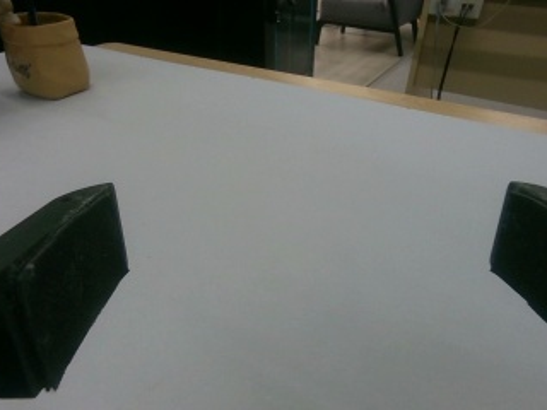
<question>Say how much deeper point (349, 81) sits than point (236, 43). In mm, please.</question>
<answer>1113 mm</answer>
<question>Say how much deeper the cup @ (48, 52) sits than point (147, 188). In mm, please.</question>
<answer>115 mm</answer>
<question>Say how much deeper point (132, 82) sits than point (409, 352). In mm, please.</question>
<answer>305 mm</answer>
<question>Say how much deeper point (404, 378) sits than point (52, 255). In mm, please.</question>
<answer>92 mm</answer>
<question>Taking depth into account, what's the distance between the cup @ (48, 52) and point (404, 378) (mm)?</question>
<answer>445 mm</answer>
